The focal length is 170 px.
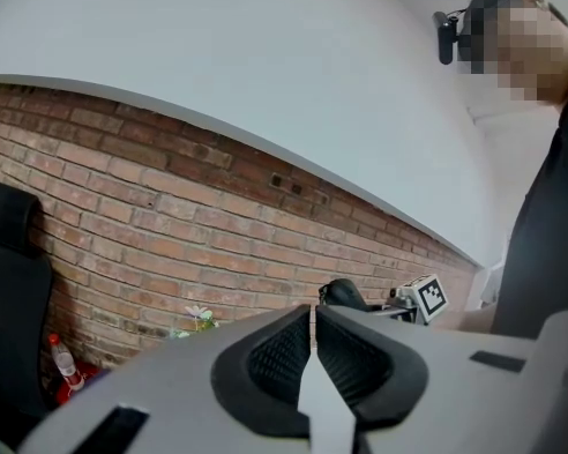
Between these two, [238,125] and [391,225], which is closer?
[238,125]

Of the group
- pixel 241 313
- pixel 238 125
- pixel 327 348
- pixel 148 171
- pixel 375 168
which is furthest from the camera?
pixel 241 313

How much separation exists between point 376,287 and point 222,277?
0.735 m

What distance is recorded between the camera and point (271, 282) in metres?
0.599

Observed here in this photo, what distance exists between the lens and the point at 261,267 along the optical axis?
0.581 m

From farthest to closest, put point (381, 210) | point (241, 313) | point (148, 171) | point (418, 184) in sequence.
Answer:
point (381, 210) → point (418, 184) → point (241, 313) → point (148, 171)

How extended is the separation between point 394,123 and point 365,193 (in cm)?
33.2

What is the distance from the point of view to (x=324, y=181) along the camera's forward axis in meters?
0.627

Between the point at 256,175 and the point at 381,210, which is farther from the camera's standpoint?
the point at 381,210

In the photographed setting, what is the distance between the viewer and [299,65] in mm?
395

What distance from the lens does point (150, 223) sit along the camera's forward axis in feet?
1.489

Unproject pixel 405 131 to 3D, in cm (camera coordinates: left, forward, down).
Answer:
(-50.5, 57.0, -40.8)

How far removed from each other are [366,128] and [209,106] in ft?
1.569

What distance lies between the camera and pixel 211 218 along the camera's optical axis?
0.513 meters

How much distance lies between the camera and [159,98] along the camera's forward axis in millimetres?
303

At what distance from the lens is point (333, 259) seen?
0.678m

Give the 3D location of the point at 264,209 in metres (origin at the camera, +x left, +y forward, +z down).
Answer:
(0.062, 0.566, -0.056)

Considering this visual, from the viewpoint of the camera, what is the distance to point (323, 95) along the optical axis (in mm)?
432

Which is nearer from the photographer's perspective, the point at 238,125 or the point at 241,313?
the point at 238,125

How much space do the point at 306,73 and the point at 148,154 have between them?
0.516m

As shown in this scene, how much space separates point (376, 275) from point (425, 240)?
0.509 m

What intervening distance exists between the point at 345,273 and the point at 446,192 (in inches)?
30.48

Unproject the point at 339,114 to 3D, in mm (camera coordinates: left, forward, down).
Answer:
(-164, 456, -344)
